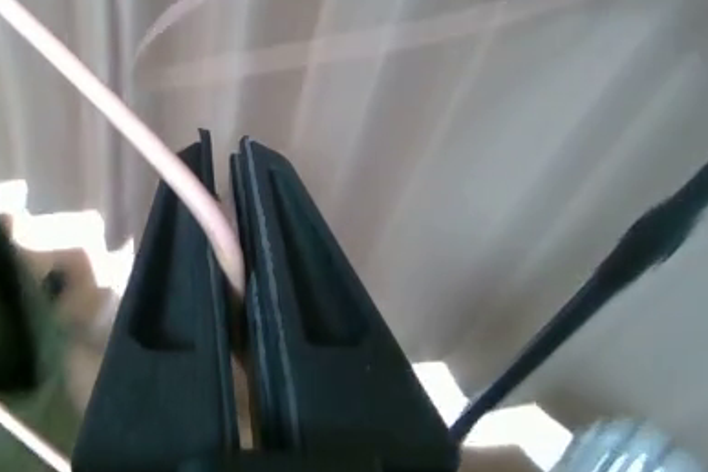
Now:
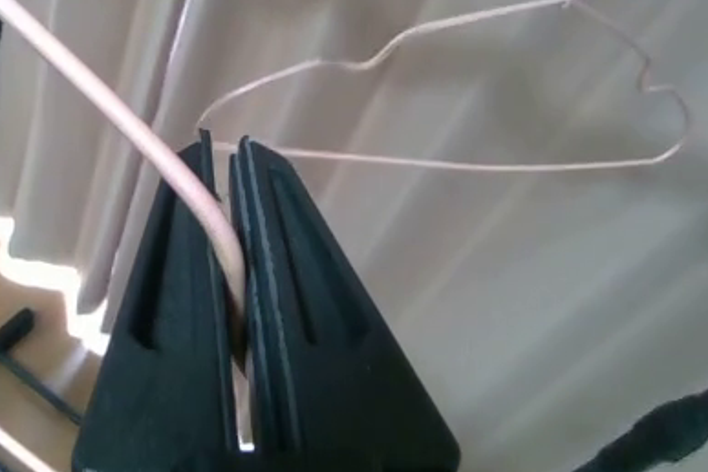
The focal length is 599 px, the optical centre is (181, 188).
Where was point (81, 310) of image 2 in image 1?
[111, 246]
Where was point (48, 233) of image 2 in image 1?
[57, 184]
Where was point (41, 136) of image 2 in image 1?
[20, 99]
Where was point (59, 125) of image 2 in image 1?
[34, 84]
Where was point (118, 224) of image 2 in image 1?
[117, 164]
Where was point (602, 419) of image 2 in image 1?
[614, 233]
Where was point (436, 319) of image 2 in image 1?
[437, 178]
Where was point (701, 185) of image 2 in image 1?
out of view
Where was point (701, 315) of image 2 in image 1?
[689, 113]
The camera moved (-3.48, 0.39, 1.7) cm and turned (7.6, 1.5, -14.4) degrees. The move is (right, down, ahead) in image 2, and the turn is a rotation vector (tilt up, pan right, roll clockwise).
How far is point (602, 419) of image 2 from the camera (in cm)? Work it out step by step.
Same point in image 1: (614, 233)
Lens distortion: small
Without the rotation = (614, 233) rotated by (-7.6, -1.5, 14.4) degrees = (569, 419)
Disparity in x = 569 - 602 = -33 px
Pixels from centre = 569 - 181 = 388 px
Depth = (focal length × move right - pixels from centre × move ahead) / disparity = (599 × (-3.48) - 388 × 1.7) / (-33) = (-2084.52 - 659.6) / (-33) = -2744.12 / (-33) = 83.2 cm
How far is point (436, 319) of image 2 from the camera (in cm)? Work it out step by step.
Same point in image 1: (437, 178)
Lens distortion: small
Without the rotation = (437, 178) rotated by (-7.6, -1.5, 14.4) degrees = (407, 319)
Disparity in x = 407 - 436 = -29 px
Pixels from centre = 407 - 181 = 226 px
Depth = (focal length × move right - pixels from centre × move ahead) / disparity = (599 × (-3.48) - 226 × 1.7) / (-29) = (-2084.52 - 384.2) / (-29) = -2468.72 / (-29) = 85.1 cm
